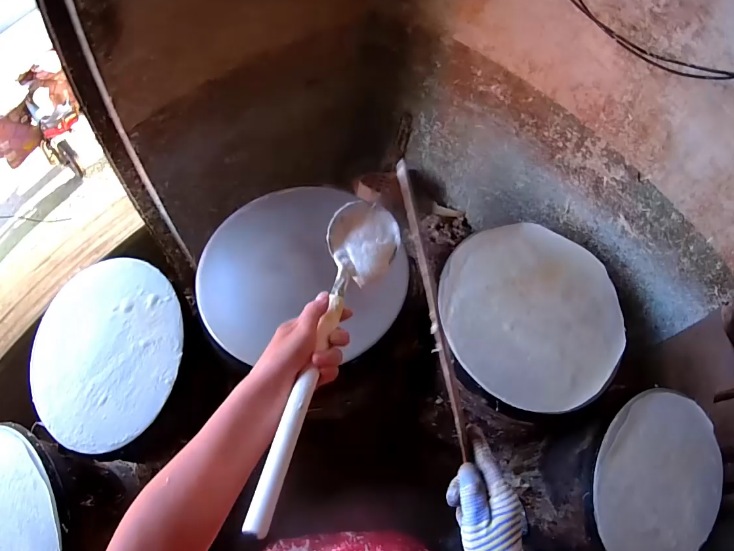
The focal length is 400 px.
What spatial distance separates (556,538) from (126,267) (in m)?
1.059

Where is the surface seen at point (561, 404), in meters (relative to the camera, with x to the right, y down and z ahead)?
(0.317, 0.204, 0.576)

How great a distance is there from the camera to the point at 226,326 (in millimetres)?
640

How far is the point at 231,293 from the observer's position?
2.175ft

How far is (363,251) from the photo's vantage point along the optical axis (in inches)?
20.05

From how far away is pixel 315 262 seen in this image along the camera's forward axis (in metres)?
0.681

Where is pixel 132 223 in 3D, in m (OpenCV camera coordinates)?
(-0.756, -0.188, 1.134)

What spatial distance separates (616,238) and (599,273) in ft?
0.451

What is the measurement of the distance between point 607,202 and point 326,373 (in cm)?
70.8

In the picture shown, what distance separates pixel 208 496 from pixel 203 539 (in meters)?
0.043

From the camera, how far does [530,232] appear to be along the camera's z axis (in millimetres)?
733

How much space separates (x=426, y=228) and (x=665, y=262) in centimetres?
66.2

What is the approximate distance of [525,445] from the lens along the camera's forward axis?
3.103ft

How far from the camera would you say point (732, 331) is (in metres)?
1.579

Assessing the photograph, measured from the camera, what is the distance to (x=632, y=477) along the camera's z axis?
0.516 metres

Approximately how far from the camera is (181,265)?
125.2 cm

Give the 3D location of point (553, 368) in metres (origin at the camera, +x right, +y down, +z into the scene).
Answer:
(0.311, 0.149, 0.606)

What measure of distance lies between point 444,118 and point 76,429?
42.54 inches
